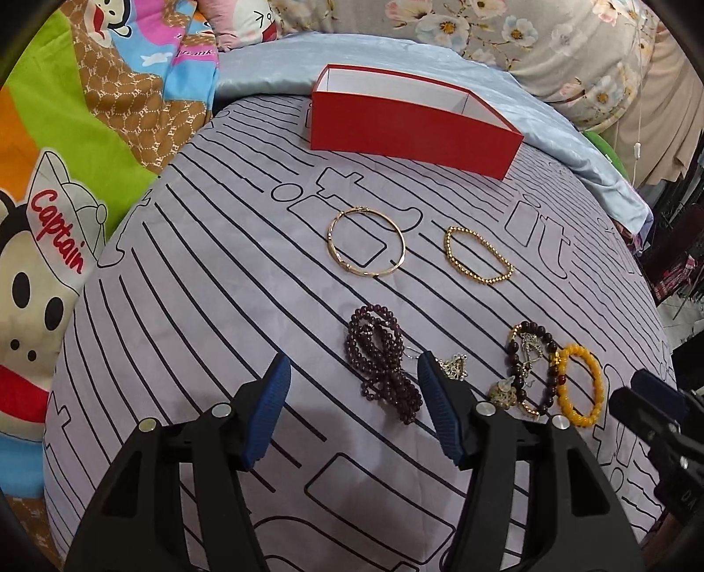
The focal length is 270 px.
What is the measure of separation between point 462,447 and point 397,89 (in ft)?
1.454

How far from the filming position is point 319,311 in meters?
0.155

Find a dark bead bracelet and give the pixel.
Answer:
(528, 366)

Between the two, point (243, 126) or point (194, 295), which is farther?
point (243, 126)

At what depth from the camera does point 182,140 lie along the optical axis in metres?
0.297

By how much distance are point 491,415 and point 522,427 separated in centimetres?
1.3

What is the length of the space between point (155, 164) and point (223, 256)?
26.8 centimetres

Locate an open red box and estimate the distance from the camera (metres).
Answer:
(409, 128), 0.230 metres

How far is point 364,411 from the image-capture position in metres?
0.126

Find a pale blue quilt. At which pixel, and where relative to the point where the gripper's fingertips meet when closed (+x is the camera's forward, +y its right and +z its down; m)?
(273, 65), offset (0.242, -0.150, -0.455)

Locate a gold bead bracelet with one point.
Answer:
(480, 255)

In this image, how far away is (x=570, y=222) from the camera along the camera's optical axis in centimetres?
25.3

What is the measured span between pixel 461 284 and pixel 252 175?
0.196 m

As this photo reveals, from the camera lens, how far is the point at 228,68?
1.192 feet

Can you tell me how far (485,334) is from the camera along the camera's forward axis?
0.159 m

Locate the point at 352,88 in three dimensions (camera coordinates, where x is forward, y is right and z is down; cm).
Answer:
(33.5, 0.1, -30.2)

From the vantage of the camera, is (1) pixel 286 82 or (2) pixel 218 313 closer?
(2) pixel 218 313

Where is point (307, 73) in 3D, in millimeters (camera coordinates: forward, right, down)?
(337, -72, -345)

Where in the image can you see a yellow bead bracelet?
(579, 386)

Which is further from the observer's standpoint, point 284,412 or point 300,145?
point 300,145

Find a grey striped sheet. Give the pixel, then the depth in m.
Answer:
(198, 309), 0.143 m

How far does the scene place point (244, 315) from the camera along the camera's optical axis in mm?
146

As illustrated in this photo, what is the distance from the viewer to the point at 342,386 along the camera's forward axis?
0.434 feet
